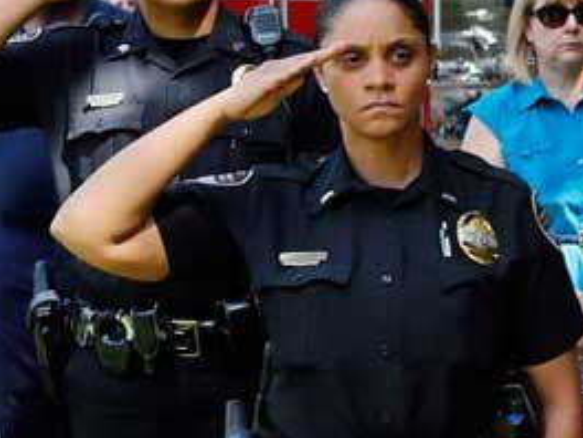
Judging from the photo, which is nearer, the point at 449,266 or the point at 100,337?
the point at 449,266

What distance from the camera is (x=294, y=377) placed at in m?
3.27

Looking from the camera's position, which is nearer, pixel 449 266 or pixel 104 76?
pixel 449 266

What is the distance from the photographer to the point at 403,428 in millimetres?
3193

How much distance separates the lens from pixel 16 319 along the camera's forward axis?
5922mm

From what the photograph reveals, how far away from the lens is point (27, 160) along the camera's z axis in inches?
231

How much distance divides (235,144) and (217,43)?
11.8 inches

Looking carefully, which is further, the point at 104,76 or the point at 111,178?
the point at 104,76

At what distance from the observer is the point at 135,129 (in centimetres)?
433

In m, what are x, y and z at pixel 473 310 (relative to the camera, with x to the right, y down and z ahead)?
(0.32, 0.16, 3.21)

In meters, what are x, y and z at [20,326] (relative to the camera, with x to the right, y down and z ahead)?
(-0.86, 0.34, 5.94)

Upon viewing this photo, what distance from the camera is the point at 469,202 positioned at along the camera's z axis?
10.9 ft

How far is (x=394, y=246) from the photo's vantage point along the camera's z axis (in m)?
3.26

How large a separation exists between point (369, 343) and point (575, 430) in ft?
1.42

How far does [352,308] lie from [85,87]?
4.59 ft

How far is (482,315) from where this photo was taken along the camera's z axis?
127 inches

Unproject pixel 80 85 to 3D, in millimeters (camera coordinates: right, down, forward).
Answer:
(-499, -318, 4392)

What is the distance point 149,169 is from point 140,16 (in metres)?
1.30

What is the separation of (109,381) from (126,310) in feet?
0.59

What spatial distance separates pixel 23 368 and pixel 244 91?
2784 mm

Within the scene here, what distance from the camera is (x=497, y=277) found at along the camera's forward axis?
10.6 ft
